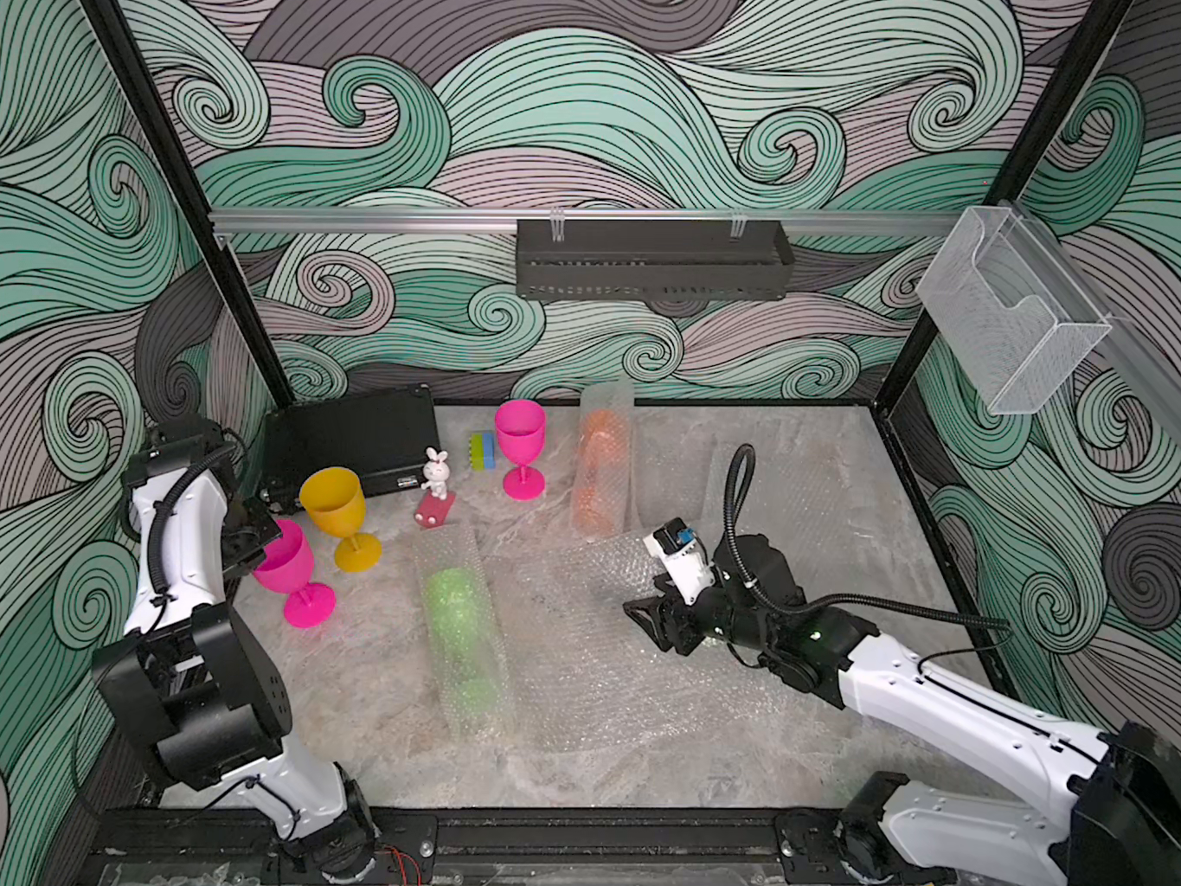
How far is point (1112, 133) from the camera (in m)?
0.773
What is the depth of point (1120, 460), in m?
0.763
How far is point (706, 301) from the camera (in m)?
1.114
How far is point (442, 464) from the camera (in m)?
1.035
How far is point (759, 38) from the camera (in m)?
0.803
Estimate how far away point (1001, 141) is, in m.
0.889
